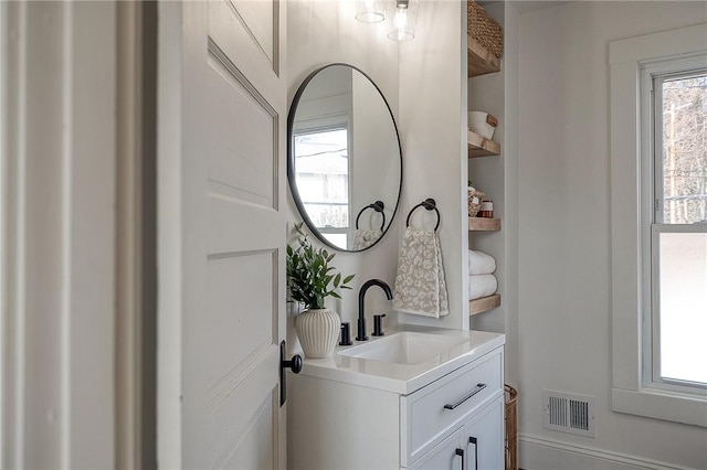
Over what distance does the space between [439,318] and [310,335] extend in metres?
0.77

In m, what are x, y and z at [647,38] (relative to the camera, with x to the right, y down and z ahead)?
(1.42, -0.95, 2.41)

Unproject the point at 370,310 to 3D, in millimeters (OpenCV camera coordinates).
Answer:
(71, 313, 2076)

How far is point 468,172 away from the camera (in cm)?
266

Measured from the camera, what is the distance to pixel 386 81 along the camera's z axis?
214cm

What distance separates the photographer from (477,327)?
261 centimetres

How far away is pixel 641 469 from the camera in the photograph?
7.94ft

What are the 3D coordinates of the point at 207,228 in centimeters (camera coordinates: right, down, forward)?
(-19, -1, 65)

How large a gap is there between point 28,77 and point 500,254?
7.73 feet

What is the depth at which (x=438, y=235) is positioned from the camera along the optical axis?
2.12 meters

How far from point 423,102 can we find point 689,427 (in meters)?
1.95

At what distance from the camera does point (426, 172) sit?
2.16 m

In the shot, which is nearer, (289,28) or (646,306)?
(289,28)

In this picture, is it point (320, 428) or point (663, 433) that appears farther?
point (663, 433)

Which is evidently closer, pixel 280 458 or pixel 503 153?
pixel 280 458

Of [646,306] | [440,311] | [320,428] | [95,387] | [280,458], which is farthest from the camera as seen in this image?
[646,306]

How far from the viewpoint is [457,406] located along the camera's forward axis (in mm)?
1552

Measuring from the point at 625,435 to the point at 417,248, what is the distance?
1.47 metres

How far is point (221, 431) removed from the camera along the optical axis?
73 centimetres

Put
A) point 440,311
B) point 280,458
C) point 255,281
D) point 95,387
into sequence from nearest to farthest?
point 95,387
point 255,281
point 280,458
point 440,311

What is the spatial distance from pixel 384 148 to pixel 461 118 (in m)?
0.34

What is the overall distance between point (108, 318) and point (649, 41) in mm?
2730

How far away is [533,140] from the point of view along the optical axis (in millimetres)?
2719
